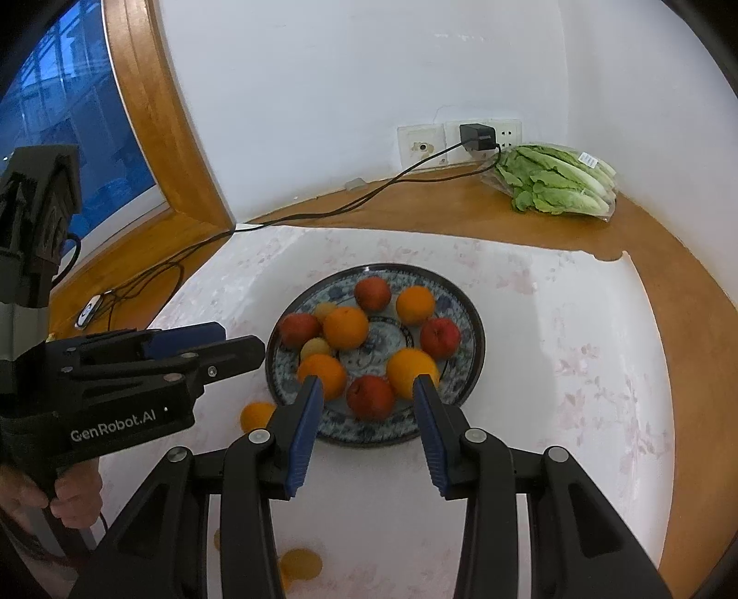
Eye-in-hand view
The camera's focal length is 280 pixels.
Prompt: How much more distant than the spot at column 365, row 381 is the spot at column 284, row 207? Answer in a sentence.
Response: The spot at column 284, row 207 is more remote from the camera than the spot at column 365, row 381 by 30.3 cm.

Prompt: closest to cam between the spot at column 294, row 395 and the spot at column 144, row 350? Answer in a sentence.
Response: Of the spot at column 144, row 350 and the spot at column 294, row 395, the one nearer the lens is the spot at column 144, row 350.

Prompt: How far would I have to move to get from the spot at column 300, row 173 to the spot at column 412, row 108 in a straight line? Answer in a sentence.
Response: The straight-line distance between the spot at column 300, row 173 and the spot at column 412, row 108 is 22.9 cm.

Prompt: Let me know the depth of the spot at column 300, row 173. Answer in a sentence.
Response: The range from the camera to the spot at column 300, row 173 is 44.7 cm.

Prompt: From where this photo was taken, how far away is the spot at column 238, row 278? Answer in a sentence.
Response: The scene depth at the spot at column 238, row 278 is 34.3 cm.

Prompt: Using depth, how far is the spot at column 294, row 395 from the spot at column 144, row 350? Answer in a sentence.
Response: The vector from the spot at column 294, row 395 to the spot at column 144, row 350 has a length of 11.6 cm.

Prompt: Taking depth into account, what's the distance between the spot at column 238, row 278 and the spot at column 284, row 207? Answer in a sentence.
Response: The spot at column 284, row 207 lies at a distance from the spot at column 238, row 278 of about 20.2 cm.

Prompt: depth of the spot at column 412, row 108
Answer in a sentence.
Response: From the viewpoint of this photo, the spot at column 412, row 108 is 39.9 cm away.

